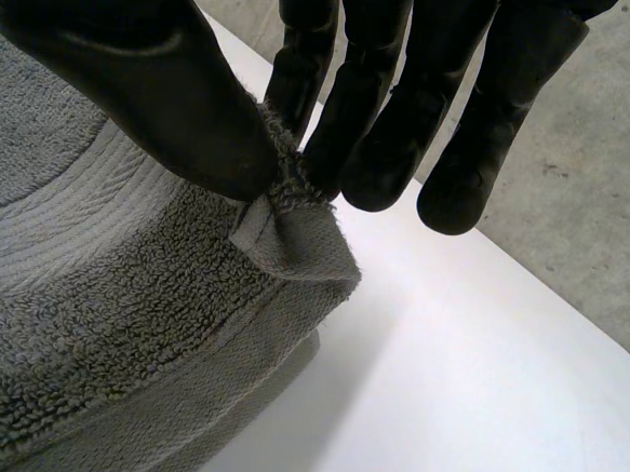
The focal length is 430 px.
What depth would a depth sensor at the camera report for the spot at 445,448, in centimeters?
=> 20.6 centimeters.
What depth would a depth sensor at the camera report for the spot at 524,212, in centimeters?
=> 50.5 centimeters.
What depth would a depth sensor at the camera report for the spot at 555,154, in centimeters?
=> 47.4 centimeters.
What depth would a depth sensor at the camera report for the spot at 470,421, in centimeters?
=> 23.2 centimeters.
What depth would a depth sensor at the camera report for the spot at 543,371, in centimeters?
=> 32.8 centimeters.
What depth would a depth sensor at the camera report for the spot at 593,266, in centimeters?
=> 48.7 centimeters.
